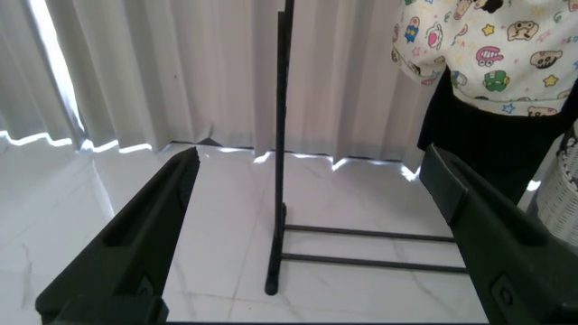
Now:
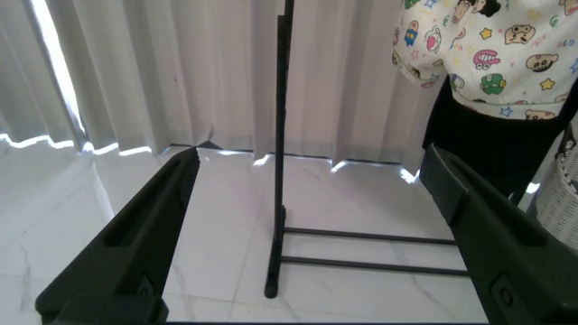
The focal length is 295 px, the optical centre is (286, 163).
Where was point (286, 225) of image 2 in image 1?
[287, 222]
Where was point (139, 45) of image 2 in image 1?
[138, 42]
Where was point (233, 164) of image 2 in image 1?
[233, 161]
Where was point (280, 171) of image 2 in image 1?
[280, 169]
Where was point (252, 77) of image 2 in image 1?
[252, 74]
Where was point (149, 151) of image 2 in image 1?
[149, 148]
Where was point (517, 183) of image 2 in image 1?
[518, 181]
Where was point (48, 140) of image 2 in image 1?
[46, 138]
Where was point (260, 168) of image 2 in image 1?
[261, 165]
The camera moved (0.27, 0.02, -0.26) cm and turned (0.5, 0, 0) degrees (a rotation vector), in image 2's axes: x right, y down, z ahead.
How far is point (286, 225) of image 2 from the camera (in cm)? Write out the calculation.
In image 1: (287, 222)
Lens distortion: small
With the camera's turn undone = (287, 222) rotated by (-0.5, 0, 0) degrees = (287, 225)
Shift in x = 287 − 286 = 1 px, too small to triangulate
Depth ≈ 117.4 cm
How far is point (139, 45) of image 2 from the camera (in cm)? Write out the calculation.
In image 1: (138, 42)
Lens distortion: small
With the camera's turn undone = (138, 42) rotated by (-0.5, 0, 0) degrees = (139, 45)
Shift in x = 139 − 139 = 0 px, too small to triangulate
Depth ≈ 129.7 cm
